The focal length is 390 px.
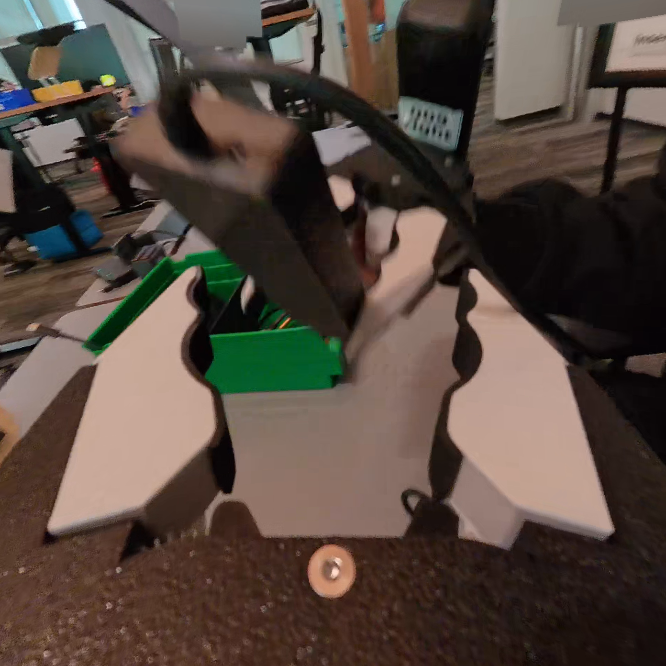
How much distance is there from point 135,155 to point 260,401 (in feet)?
1.30

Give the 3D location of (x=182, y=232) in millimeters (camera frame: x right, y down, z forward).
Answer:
(-397, -269, 992)

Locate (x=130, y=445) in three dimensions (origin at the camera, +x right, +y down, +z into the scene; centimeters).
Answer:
(-3.7, 2.0, 7.2)

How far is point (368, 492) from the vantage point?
350mm

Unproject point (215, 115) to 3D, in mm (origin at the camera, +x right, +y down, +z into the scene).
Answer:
(-27, -50, 84)

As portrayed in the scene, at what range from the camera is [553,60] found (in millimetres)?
3298

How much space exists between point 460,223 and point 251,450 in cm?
35.3

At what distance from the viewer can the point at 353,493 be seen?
0.35 m

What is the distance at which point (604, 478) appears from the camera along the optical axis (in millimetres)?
67

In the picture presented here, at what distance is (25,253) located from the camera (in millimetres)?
3472

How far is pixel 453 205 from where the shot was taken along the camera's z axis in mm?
109

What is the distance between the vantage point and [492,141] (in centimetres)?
335.4

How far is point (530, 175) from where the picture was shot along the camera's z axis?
2622mm

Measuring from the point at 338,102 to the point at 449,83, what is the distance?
163 mm

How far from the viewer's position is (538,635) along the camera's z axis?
0.155 ft
